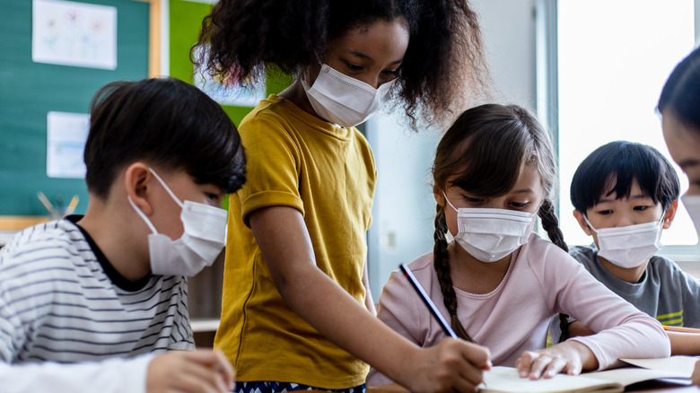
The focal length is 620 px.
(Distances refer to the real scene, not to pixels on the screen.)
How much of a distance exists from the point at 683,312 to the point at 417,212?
1.72 meters

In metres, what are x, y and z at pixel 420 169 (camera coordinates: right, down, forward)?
(0.35, -0.14, 3.09)

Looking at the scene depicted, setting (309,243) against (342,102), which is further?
(342,102)

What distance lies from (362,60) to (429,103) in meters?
0.31

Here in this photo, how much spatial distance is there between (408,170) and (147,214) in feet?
7.81

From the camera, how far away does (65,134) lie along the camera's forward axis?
9.02 feet

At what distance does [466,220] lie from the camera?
1145 mm

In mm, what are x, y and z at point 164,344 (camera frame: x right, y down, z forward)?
(-269, 215, 895)

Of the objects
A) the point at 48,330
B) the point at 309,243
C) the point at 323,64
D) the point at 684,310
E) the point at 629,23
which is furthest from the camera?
the point at 629,23

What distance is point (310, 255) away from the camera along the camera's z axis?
35.8 inches

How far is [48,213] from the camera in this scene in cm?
269

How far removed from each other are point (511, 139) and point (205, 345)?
171 cm

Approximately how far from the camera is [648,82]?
2184mm

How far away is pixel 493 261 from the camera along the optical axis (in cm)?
119

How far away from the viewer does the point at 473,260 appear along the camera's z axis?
121 centimetres

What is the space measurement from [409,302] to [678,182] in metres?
0.85

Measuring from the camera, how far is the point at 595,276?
146cm

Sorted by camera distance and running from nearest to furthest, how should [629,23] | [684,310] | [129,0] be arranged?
1. [684,310]
2. [629,23]
3. [129,0]

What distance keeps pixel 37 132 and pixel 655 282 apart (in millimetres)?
2475

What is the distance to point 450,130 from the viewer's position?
1248 mm

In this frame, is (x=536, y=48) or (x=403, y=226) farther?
(x=403, y=226)

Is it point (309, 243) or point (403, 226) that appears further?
point (403, 226)

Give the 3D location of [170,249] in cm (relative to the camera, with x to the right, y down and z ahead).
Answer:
(-24, 7, 83)
